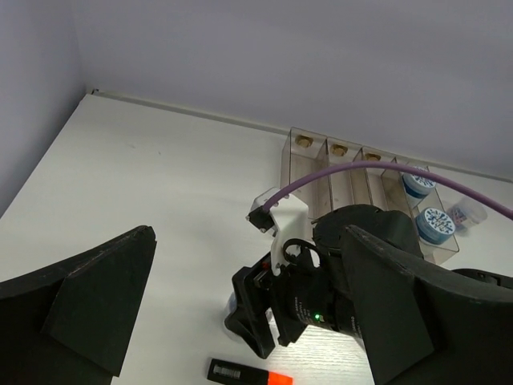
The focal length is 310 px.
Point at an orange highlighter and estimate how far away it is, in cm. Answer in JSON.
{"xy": [223, 372], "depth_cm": 37.4}
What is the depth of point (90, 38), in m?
0.616
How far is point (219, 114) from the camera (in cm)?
74.1
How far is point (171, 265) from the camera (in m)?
0.460
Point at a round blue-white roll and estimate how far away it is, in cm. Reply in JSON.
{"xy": [435, 224], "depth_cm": 54.6}
